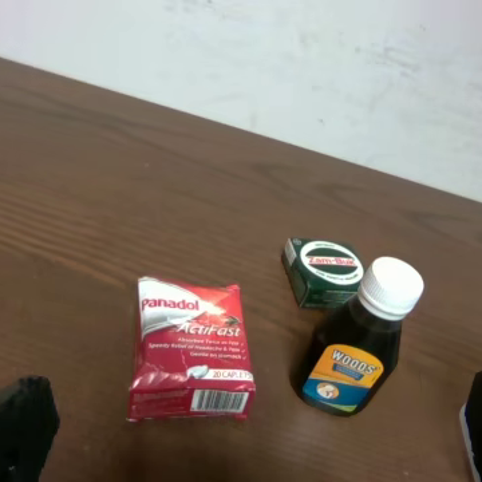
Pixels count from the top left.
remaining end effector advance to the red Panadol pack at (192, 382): 11 centimetres
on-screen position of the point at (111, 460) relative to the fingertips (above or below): below
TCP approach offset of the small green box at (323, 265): 24 centimetres
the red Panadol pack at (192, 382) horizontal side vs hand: left
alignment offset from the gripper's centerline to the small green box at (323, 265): right: 6 centimetres / down: 10 centimetres
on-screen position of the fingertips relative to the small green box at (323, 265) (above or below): below
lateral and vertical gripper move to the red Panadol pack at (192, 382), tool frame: left: 3 centimetres / down: 10 centimetres
